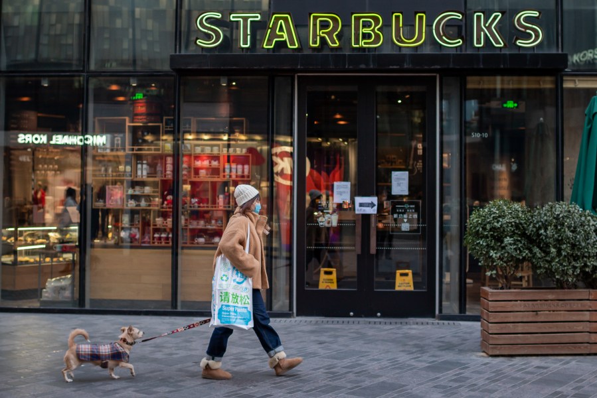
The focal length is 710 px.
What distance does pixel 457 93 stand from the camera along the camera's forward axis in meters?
10.1

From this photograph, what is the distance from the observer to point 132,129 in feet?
34.3

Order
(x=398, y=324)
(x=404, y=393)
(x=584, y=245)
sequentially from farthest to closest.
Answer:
(x=398, y=324) > (x=584, y=245) > (x=404, y=393)

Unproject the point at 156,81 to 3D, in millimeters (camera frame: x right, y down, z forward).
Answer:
(-2083, -1718, 10359)

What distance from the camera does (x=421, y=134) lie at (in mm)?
10148

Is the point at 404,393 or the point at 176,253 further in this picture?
the point at 176,253

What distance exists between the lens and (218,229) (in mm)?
10383

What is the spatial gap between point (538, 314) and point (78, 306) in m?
6.49

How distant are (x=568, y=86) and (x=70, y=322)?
774 cm

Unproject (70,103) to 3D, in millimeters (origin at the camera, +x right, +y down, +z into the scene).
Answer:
(-3389, -1414, 10484)

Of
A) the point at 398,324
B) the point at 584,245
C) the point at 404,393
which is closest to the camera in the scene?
the point at 404,393

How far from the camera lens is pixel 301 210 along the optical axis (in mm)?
10188

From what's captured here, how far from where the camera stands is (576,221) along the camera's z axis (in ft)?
24.7

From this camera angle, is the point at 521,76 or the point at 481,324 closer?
the point at 481,324

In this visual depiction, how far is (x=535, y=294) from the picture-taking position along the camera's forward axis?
759 cm

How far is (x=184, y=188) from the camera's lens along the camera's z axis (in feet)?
34.0

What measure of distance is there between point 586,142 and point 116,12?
6.78 metres

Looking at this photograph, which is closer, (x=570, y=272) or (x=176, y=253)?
(x=570, y=272)

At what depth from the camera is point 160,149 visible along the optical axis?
34.1ft

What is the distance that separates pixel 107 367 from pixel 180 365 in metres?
0.90

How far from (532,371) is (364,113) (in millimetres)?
4532

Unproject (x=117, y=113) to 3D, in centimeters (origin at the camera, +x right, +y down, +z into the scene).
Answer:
(-268, -126, 1047)

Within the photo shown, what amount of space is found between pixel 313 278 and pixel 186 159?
254 centimetres
